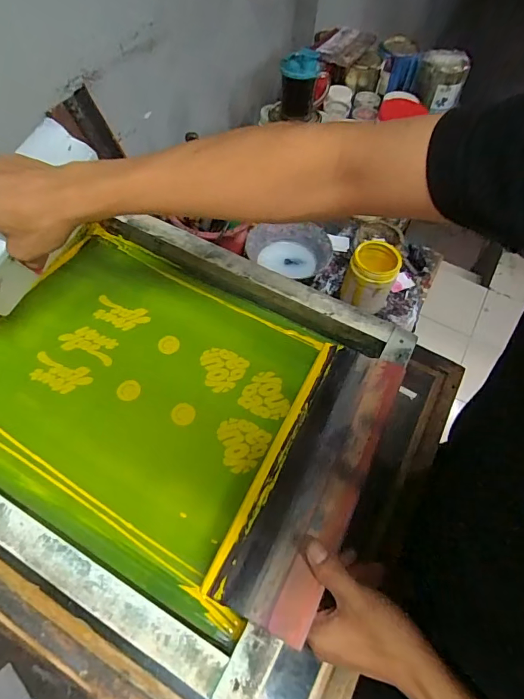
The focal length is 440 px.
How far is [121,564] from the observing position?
1.332 feet

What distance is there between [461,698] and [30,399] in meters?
0.483

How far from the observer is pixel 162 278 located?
605 millimetres

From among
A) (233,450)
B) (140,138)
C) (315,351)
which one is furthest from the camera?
(140,138)

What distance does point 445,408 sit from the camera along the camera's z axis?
1.757ft

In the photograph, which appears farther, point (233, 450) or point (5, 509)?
point (233, 450)

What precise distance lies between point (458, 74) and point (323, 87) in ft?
1.113

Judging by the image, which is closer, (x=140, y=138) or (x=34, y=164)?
(x=34, y=164)

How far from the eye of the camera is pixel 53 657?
1.264ft

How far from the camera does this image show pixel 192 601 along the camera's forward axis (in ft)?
1.275

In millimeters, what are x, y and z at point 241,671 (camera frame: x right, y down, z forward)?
(-16, 244, 332)

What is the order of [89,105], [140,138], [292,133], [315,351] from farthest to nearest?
[140,138] > [89,105] > [315,351] > [292,133]

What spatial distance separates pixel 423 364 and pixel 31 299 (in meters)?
0.519

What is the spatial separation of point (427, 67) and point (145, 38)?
2.174ft

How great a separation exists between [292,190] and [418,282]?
0.554 m

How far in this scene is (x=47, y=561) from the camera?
1.207 feet

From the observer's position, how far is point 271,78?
118.8cm

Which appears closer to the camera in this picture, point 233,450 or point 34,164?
point 34,164

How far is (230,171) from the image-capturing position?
13.81 inches

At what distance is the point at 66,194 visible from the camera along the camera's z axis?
1.216 feet

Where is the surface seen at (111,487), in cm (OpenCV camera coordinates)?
(-15.2, 14.0, 44.3)

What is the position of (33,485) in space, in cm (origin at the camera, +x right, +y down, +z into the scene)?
(-23.0, 13.7, 44.2)

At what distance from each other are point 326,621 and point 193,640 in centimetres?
10.7
